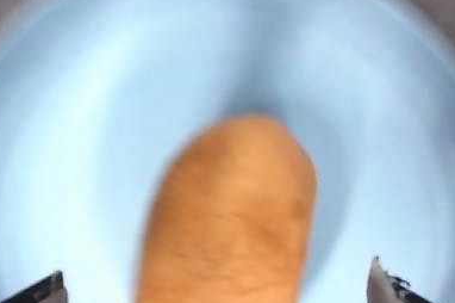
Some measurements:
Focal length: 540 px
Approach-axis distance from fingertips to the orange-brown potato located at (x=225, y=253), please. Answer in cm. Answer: 1.7 cm
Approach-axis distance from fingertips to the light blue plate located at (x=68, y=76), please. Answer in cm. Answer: 7.9 cm
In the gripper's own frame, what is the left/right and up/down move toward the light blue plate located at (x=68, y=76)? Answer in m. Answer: Left by 0.054 m, up by 0.038 m
